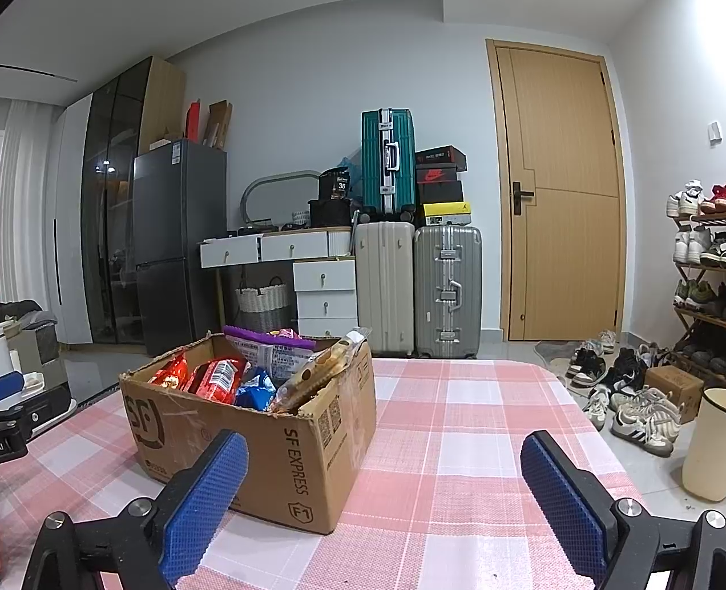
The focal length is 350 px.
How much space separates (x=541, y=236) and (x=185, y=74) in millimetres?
3729

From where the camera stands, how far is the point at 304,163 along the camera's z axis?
2.660m

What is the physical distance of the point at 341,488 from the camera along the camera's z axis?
25.4cm

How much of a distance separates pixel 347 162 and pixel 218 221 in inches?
45.23

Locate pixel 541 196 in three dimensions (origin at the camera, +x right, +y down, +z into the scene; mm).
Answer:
(1349, -796, 2384)

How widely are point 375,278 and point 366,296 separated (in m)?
0.129

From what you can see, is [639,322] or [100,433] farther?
[639,322]

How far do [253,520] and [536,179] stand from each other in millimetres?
2791

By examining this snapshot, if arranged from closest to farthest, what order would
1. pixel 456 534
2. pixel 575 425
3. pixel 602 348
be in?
pixel 456 534 < pixel 575 425 < pixel 602 348

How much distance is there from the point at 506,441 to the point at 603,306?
8.959 feet

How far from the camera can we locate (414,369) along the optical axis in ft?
1.987

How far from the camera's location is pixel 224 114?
2.687 meters

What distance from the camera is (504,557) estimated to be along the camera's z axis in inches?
7.28

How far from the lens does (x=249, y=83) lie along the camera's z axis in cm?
268.4

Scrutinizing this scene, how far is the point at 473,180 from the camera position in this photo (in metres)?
2.457

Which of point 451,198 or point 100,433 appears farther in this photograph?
point 451,198

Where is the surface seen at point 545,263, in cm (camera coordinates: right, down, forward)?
(139.4, -27.1, 243.5)

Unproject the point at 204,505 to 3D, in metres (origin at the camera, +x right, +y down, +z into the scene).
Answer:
(-0.046, 0.057, 0.078)

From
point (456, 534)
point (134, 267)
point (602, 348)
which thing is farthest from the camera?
point (134, 267)

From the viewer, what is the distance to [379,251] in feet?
6.918

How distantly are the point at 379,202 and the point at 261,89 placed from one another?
5.608ft

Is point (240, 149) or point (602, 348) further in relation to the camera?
point (240, 149)

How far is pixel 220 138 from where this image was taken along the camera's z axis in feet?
8.910
